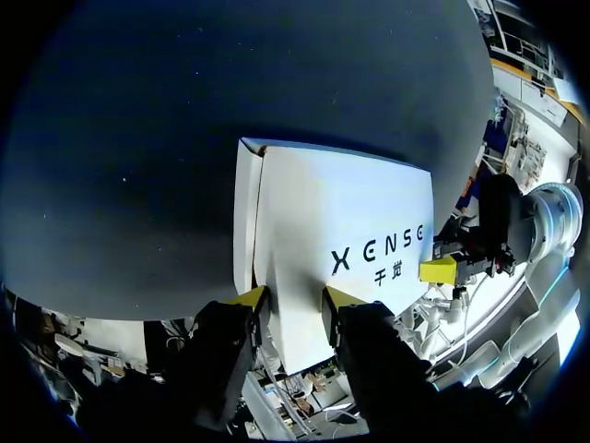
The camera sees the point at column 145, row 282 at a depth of 0.135 meters.
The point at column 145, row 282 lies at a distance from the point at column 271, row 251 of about 0.145 meters.
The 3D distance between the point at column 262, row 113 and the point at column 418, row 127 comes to 0.192 meters.
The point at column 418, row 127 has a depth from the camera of 0.186 meters.
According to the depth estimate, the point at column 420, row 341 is 1.095 meters from the camera.
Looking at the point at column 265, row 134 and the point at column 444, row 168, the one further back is the point at column 444, row 168.
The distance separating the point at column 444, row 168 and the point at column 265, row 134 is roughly 0.345 meters.
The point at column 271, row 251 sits 0.094 meters from the camera.
